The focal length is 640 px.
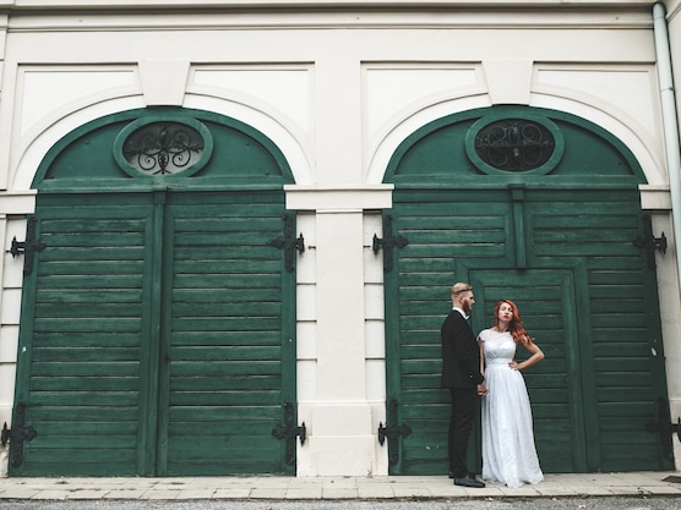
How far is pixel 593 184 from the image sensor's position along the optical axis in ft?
22.4

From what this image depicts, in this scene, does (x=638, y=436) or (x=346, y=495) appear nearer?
(x=346, y=495)

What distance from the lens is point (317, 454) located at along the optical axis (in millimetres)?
6177

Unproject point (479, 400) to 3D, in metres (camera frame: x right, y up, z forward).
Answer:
(1.37, -1.44, 6.36)

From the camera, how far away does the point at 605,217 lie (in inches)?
267

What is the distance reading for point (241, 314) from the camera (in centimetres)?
648

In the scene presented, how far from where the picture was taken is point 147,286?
6.49 metres

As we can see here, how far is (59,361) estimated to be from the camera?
6.40 metres

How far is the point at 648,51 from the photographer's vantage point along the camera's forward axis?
7.13 meters

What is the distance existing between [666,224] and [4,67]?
7256 mm

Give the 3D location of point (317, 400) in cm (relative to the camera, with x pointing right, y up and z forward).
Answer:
(-22, -143, 631)

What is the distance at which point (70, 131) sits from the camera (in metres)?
6.86

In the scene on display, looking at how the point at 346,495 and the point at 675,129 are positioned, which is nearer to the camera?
the point at 346,495

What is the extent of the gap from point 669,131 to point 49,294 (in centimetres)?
662

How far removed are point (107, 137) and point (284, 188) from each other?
203 cm

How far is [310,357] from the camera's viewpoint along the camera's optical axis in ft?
21.0

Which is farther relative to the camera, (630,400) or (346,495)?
(630,400)

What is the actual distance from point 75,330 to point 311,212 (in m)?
2.67

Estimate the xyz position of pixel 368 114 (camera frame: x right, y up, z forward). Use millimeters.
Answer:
(295, 1510, 6907)

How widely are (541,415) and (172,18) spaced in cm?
572

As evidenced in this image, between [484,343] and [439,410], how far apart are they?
0.86m
